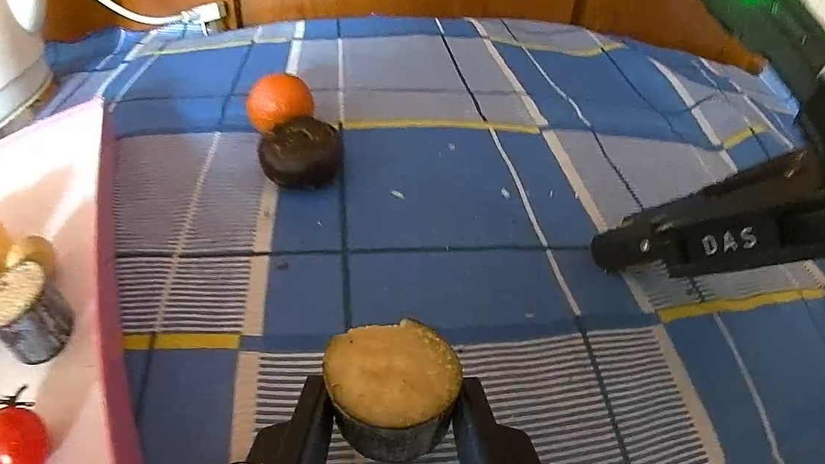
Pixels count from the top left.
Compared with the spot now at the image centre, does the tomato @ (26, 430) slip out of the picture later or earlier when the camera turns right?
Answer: earlier
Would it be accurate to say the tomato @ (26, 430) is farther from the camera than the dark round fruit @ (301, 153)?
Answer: no
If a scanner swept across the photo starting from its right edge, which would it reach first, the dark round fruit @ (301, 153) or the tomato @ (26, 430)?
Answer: the dark round fruit
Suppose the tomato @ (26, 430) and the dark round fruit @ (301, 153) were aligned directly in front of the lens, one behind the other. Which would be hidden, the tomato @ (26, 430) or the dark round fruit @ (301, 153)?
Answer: the dark round fruit
